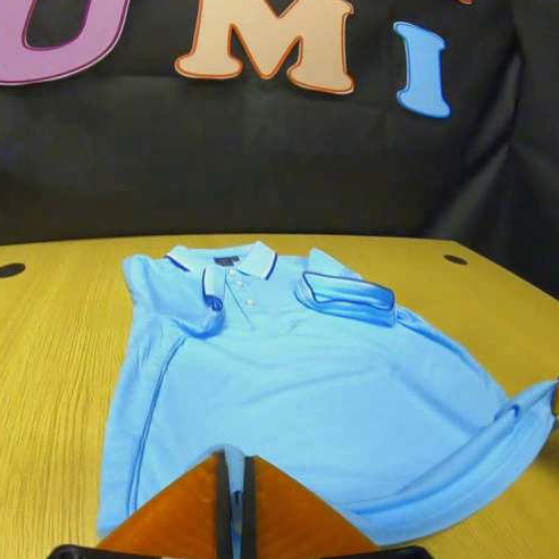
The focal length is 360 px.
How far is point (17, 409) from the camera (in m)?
0.235
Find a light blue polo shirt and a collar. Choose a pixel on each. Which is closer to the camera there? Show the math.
Light blue polo shirt: pixel (284, 369), depth ≈ 30.2 cm
Collar: pixel (255, 261), depth ≈ 51.1 cm
Comparison: 30.2 < 51.1
Closer to the camera: light blue polo shirt
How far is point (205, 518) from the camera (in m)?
0.093
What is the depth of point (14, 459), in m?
0.193
